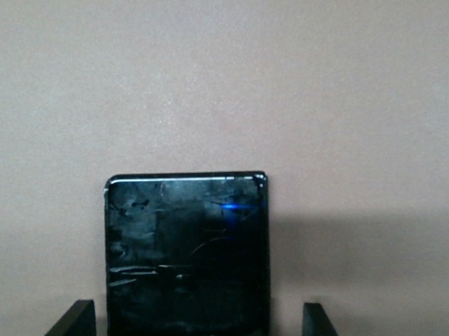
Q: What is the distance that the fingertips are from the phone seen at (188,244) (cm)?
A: 3.7 centimeters
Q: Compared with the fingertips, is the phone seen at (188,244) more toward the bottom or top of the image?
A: top
